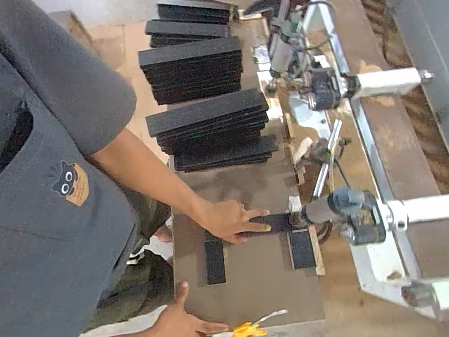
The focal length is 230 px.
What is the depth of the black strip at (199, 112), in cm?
55.3
